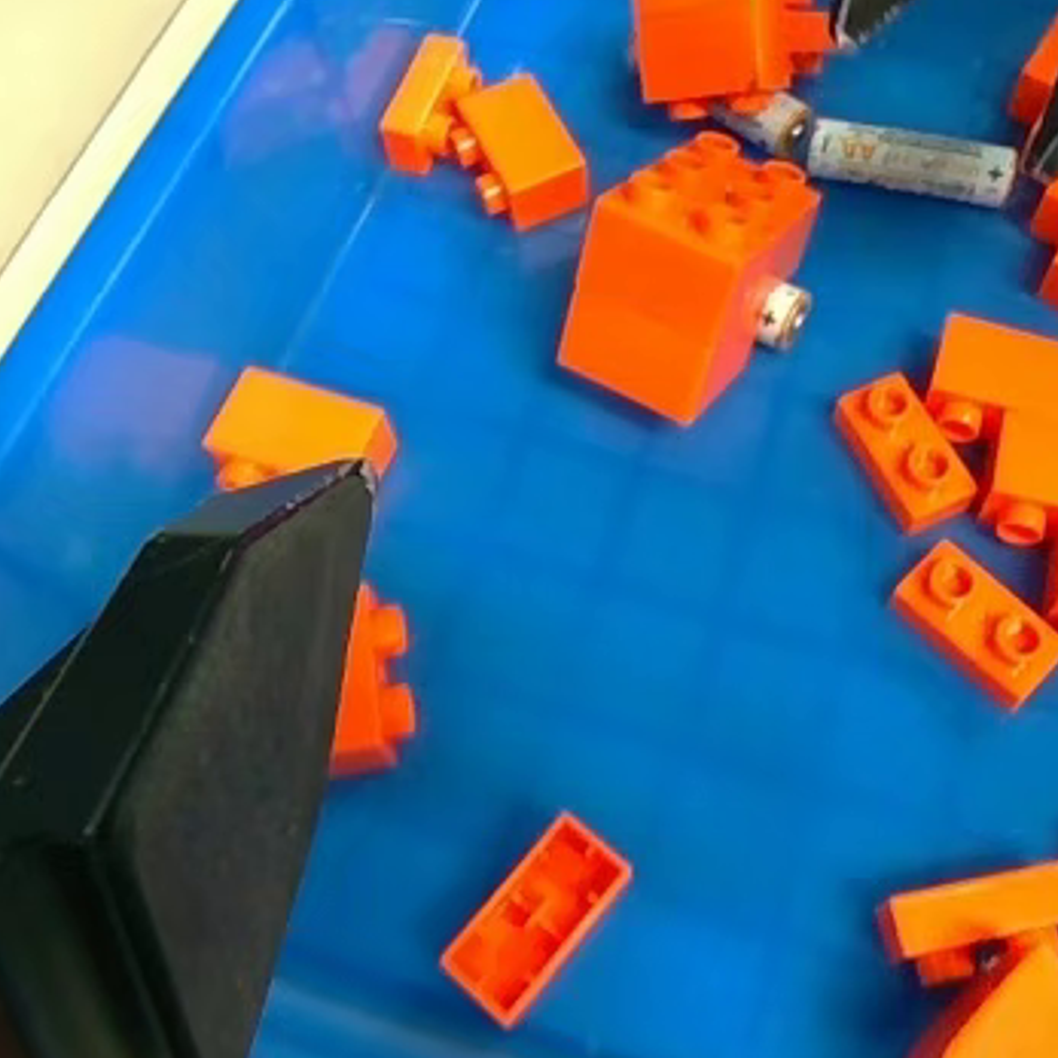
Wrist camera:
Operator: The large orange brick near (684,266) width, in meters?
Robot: 0.036 m
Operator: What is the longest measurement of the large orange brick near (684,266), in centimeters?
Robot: 5.3 cm end to end.
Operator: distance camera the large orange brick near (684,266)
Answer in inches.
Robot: 8.0 in or so.
